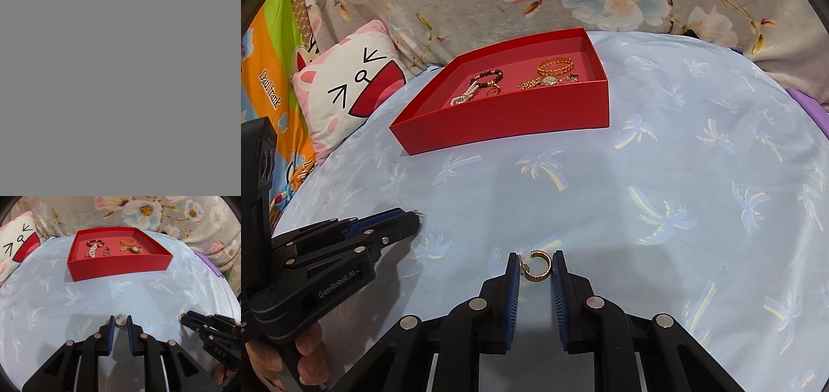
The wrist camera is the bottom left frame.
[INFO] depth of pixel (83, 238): 298 mm
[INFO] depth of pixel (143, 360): 95 mm
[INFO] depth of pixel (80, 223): 354 mm
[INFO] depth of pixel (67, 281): 173 mm
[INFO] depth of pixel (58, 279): 175 mm
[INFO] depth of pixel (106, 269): 176 mm
